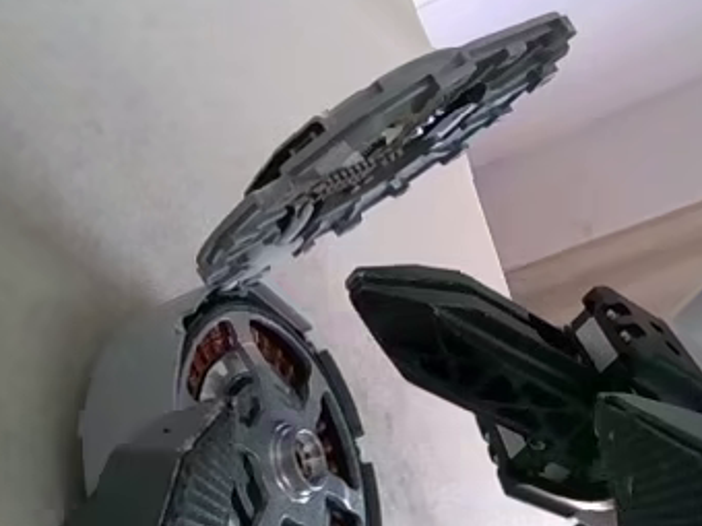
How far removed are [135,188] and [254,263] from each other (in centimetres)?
6.1

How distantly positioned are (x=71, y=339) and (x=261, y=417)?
0.047m

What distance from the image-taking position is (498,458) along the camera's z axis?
0.770 feet

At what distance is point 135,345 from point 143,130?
0.306ft

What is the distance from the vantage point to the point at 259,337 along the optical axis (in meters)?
0.200

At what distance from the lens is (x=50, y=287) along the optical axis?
0.177m

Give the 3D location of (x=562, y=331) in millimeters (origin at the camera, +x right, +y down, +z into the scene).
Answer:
(60, 20, 230)

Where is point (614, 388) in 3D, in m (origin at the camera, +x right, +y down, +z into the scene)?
(0.071, 0.034, 0.219)

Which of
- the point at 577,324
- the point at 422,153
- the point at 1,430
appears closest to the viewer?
the point at 1,430

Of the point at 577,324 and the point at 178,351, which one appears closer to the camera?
the point at 178,351

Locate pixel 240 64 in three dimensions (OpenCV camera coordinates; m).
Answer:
(-0.044, -0.077, 0.326)

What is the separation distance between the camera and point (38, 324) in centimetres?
16.9

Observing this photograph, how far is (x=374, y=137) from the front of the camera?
161mm

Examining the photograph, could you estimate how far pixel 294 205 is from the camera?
0.544 feet

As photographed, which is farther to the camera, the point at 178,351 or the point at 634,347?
the point at 634,347

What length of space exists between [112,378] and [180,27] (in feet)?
0.539

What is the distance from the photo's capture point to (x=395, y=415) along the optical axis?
0.335 meters

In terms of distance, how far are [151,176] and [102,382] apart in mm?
87

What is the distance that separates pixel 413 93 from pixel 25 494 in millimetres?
105

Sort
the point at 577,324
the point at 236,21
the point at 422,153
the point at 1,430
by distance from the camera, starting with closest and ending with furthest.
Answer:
the point at 1,430, the point at 422,153, the point at 577,324, the point at 236,21

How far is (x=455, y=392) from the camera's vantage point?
0.681 ft

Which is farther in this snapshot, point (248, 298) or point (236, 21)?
point (236, 21)

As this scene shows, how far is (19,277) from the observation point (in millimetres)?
169
